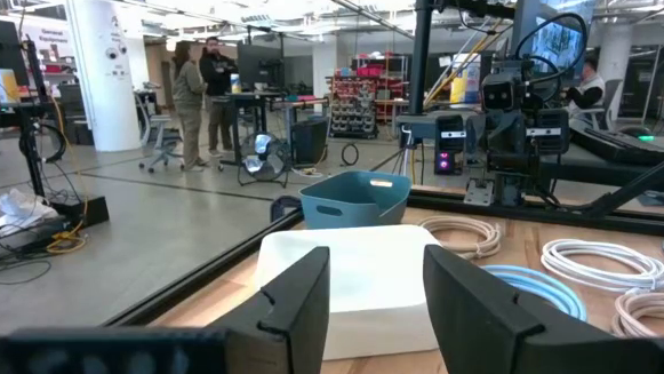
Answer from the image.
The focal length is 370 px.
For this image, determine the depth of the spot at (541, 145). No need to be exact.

2 feet

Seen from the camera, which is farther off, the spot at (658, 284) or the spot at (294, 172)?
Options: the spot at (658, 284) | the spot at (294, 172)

the spot at (294, 172)

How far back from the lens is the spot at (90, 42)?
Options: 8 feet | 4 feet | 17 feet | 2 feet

17 feet

